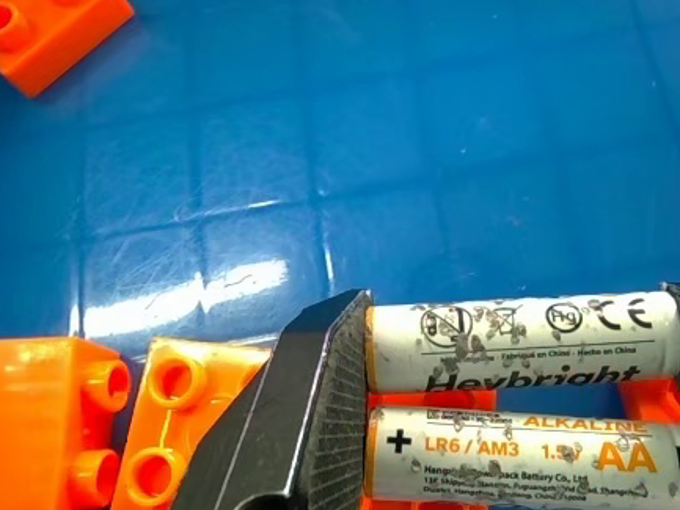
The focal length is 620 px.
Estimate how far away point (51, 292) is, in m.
0.129
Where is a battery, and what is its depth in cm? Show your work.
Position in the image: (608, 466)
Opposite edges: (531, 507), (537, 415)
Size in the image = √((537 − 531)² + (507 − 415)²) = 92 px
Physical size ≈ 1.4 cm
Depth = focal length × physical size ÷ size in the image = 620 × 1.4 ÷ 92 = 9.4 cm
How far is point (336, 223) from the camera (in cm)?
13.3
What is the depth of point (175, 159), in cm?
13.9
